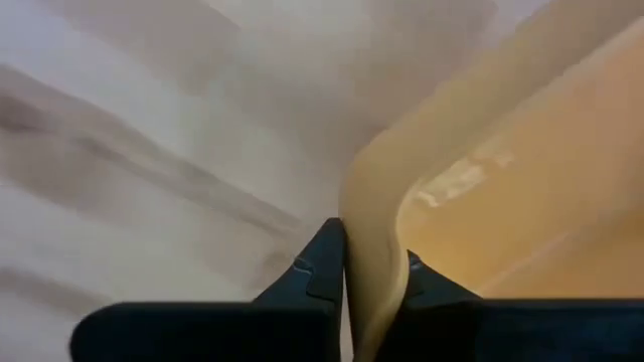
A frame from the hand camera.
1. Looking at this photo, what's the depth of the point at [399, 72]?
189 millimetres.
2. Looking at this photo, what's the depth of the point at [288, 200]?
201 millimetres.
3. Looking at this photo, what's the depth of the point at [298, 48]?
176 millimetres.
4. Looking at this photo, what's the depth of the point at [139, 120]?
174 millimetres.
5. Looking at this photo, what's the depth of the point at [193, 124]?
179 millimetres.
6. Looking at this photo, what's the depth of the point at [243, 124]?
184 millimetres.
